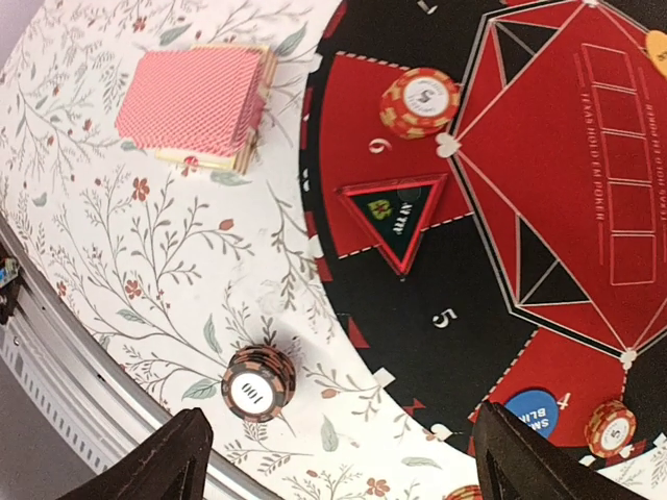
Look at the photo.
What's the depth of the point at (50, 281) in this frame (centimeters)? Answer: Close to 25.7 cm.
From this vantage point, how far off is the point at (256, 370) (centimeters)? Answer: Estimated at 19.1 cm.
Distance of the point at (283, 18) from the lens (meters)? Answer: 0.229 m.
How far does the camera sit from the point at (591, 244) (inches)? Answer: 7.8 in or so.
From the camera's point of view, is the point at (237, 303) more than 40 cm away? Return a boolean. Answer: False
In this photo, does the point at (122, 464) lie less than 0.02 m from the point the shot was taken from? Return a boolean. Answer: False
